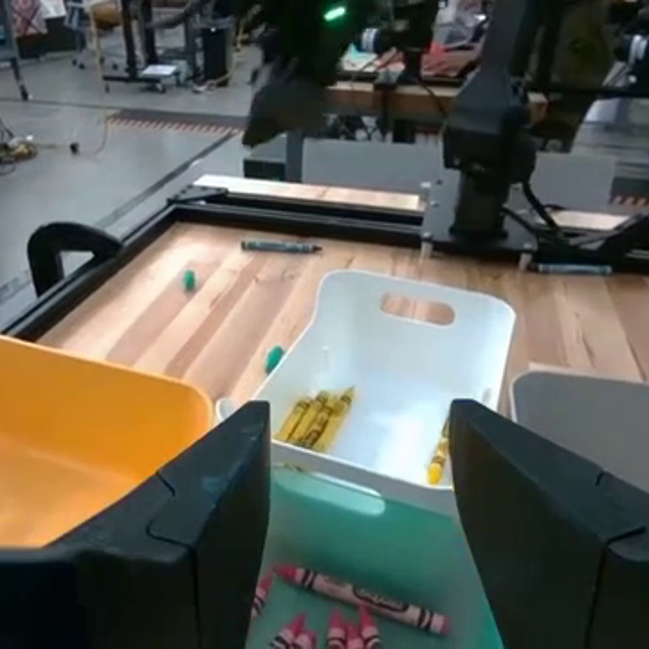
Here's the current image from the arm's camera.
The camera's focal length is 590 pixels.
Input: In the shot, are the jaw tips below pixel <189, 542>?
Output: No
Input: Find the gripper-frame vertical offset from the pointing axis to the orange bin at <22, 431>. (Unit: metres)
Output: 0.138 m down
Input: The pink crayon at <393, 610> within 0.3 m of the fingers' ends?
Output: Yes
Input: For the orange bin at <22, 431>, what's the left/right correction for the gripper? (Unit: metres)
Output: 0.201 m to the left
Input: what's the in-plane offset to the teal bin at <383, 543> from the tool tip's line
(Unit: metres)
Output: 0.025 m to the right, 0.145 m down
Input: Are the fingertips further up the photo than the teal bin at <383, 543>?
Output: Yes
